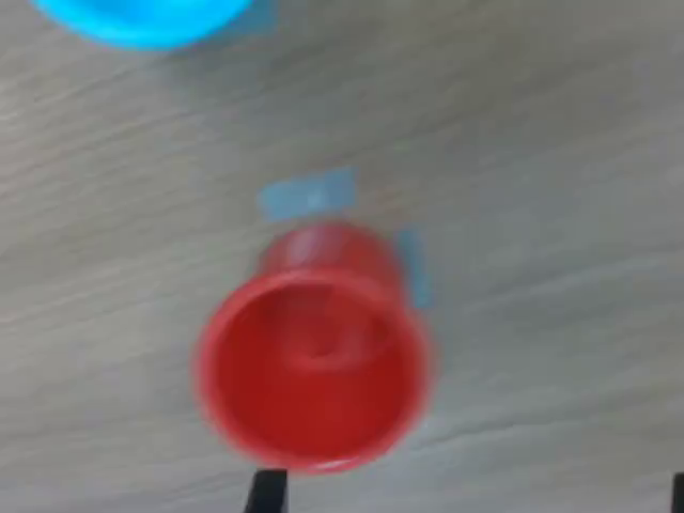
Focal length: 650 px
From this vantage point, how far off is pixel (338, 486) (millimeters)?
It's about 380 millimeters away.
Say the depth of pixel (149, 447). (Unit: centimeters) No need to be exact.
Estimated at 37 centimeters.
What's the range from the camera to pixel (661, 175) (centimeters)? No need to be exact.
Maybe 29 centimeters.
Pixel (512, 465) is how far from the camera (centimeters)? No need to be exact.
The camera is 37 centimeters from pixel (512, 465).
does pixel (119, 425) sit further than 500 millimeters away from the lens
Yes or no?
No.
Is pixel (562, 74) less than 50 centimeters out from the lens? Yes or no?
Yes.
